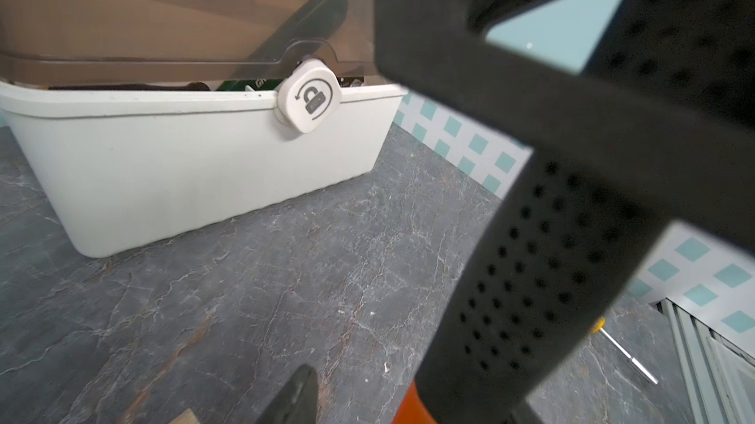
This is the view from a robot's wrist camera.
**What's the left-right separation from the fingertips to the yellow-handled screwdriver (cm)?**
right 29.7

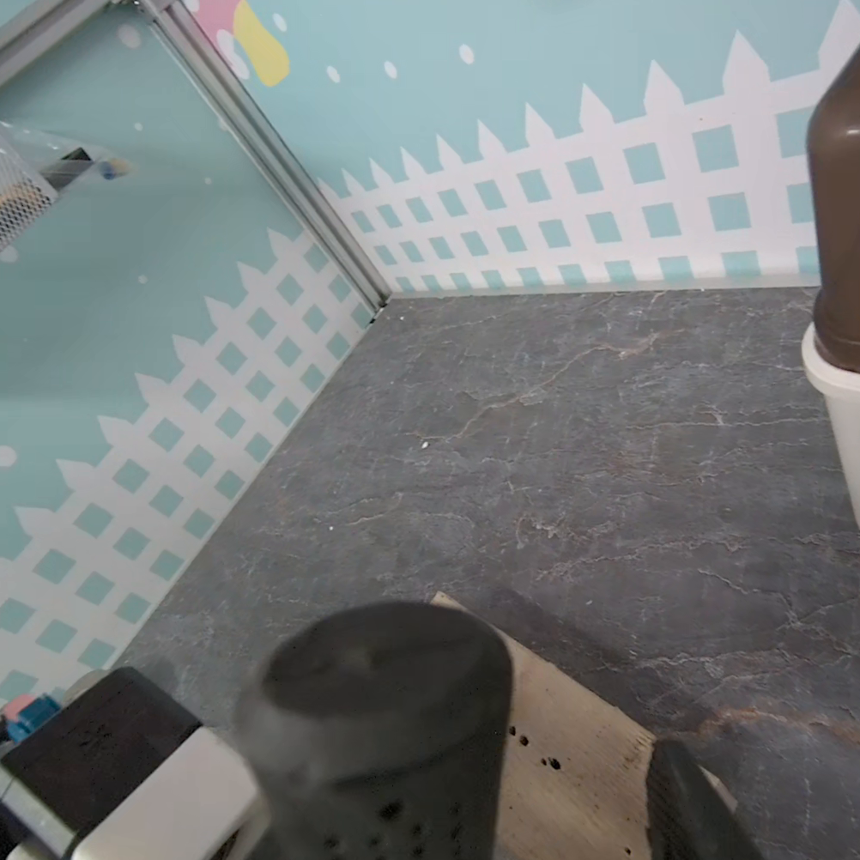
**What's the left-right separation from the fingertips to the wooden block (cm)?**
right 3.9

